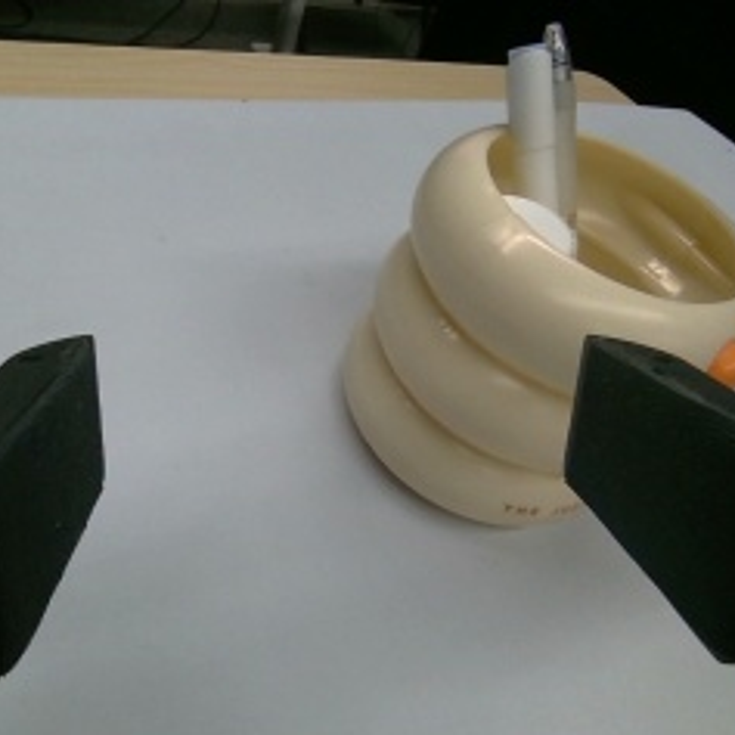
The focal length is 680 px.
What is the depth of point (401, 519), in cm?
22.1
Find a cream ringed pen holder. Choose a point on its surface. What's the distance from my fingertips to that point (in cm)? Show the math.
Where the fingertips would meet: at (351, 384), depth ≈ 11.2 cm
Cream ringed pen holder: at (491, 305), depth ≈ 17.0 cm
Ahead = object depth − fingertip depth = 17.0 − 11.2 = 5.8 cm
Right of the fingertips ≈ 4.1 cm
Down from the fingertips ≈ -1.9 cm
Total distance = √(ahead² + right² + down²) = √(5.8² + 4.1² + (-1.9)²) = 7.4 cm
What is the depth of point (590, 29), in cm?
112.8
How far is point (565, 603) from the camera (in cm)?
21.6
